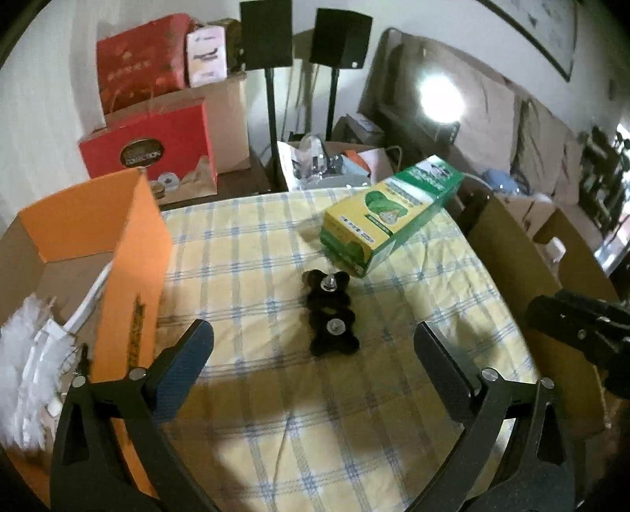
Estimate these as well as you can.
Do you think the spot at x=383, y=153 or the checked tablecloth located at x=275, y=394 is closer to the camera?
checked tablecloth located at x=275, y=394
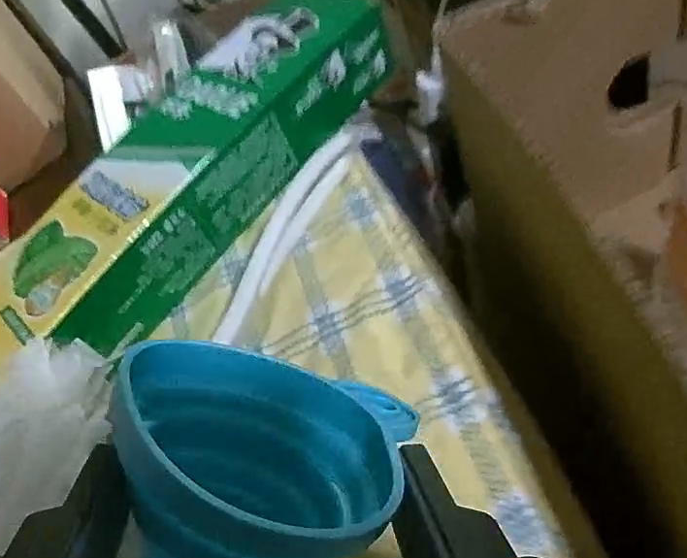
Do you think the spot at x=465, y=478 or the spot at x=177, y=414 is closer to the camera?
spot at x=177, y=414
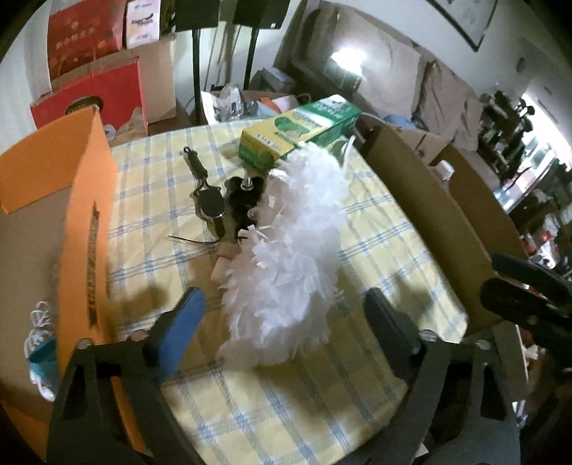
Do you think the white duster located at x=286, y=258 or the keys located at x=211, y=206 is closer to the camera?
white duster
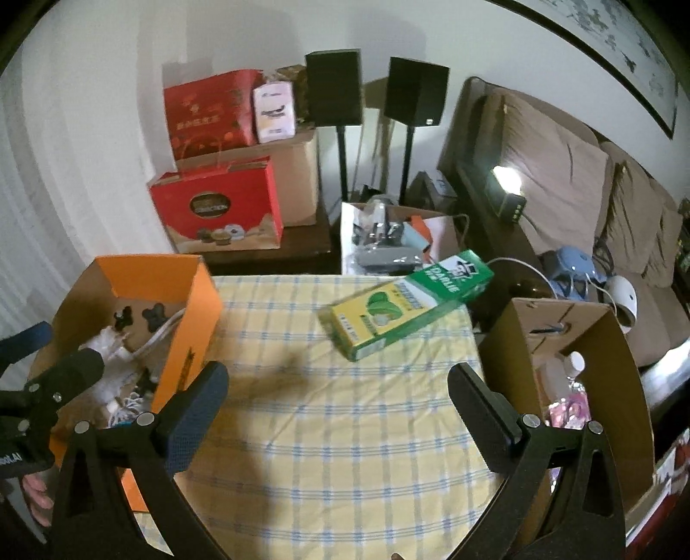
Do you think the spot at x=340, y=498 or the checked cloth located at x=345, y=452 is closer to the camera?
spot at x=340, y=498
